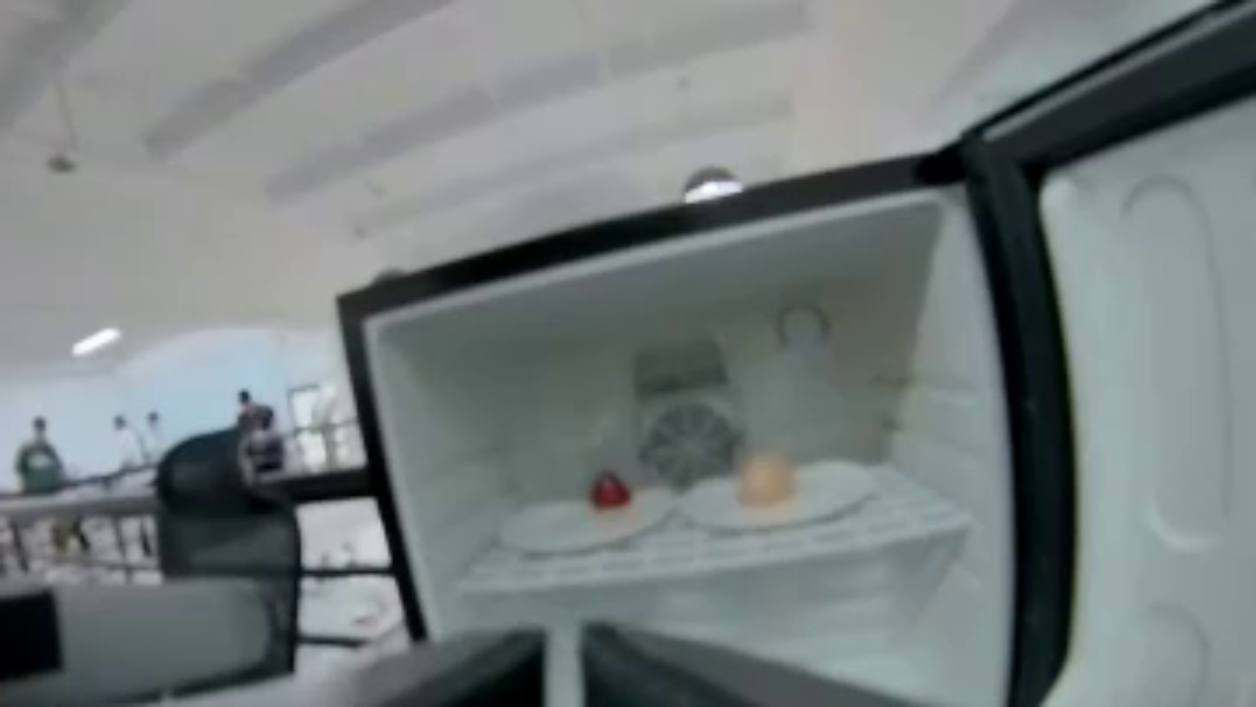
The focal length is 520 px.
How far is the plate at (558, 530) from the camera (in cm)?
42.7
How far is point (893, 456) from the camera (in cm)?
40.0
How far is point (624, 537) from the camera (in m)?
0.38
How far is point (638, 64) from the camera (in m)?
3.50
